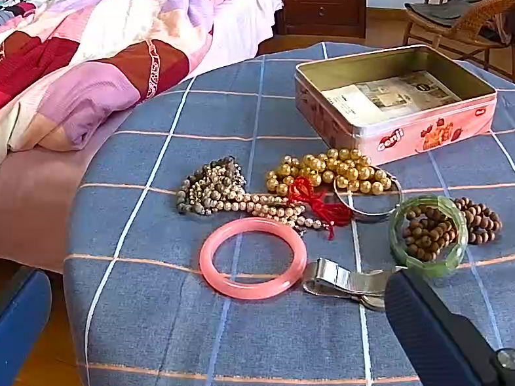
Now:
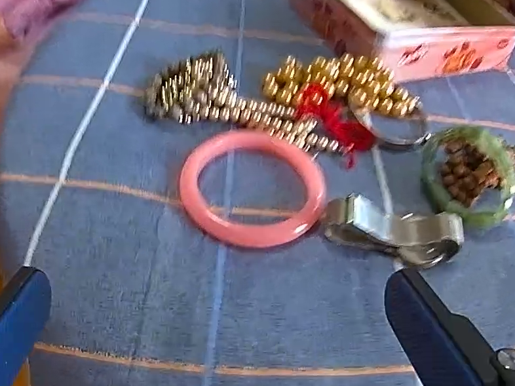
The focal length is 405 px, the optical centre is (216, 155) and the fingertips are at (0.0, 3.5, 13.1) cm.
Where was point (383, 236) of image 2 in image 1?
[346, 288]
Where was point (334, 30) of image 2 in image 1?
[327, 127]
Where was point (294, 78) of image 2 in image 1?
[291, 173]
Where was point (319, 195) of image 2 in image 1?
[301, 261]
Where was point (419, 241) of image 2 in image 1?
[374, 290]
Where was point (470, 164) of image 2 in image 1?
[428, 226]
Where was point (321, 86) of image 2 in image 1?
[308, 179]
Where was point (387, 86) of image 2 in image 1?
[366, 170]
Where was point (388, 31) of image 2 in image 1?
[364, 125]
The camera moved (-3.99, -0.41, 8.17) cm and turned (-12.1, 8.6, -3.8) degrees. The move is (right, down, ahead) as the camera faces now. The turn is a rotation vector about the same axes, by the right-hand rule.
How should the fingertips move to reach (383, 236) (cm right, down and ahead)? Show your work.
Same point in image 1: (346, 288)
Lens distortion: large, but it mostly cancels out here
Without the rotation = (346, 288) rotated by (12.1, -8.6, 3.8) degrees = (272, 201)
Parallax in x = 272 - 383 = -111 px
Pixels from centre = 272 - 216 = 56 px
Depth = (focal length · move right - pixels from centre · move ahead) / parallax = (405 · (-3.99) - 56 · 8.17) / (-111) = (-1615.95 - 457.52) / (-111) = -2073.47 / (-111) = 18.7 cm
Right of the camera ≈ 8.3 cm
Down from the camera ≈ 4.0 cm
From the fingertips = (right, down, depth) - fingertips = (8.3, 4.0, 18.7) - (0.0, 3.5, 13.1) = (8.3, 0.5, 5.6) cm
Between the fingers? no
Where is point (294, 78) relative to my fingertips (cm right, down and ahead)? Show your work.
Same point in image 1: (291, 173)
Lens distortion: small
Without the rotation = (291, 173) rotated by (12.1, -8.6, 3.8) degrees = (231, 90)
Parallax in x = 231 - 294 = -63 px
Pixels from centre = 231 - 216 = 15 px
Depth = (focal length · move right - pixels from centre · move ahead) / parallax = (405 · (-3.99) - 15 · 8.17) / (-63) = (-1615.95 - 122.55) / (-63) = -1738.5 / (-63) = 27.6 cm
Right of the camera ≈ 5.5 cm
Down from the camera ≈ -5.3 cm
From the fingertips = (right, down, depth) - fingertips = (5.5, -5.3, 27.6) - (0.0, 3.5, 13.1) = (5.5, -8.8, 14.5) cm
Between the fingers? no
